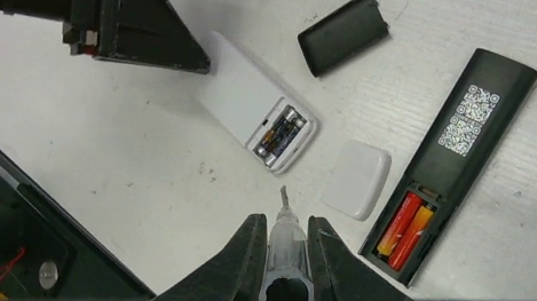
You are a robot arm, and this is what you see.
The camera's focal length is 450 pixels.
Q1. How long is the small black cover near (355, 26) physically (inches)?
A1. I'd guess 2.4 inches.

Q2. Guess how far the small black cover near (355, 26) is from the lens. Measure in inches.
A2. The camera is 12.8 inches from the small black cover near (355, 26).

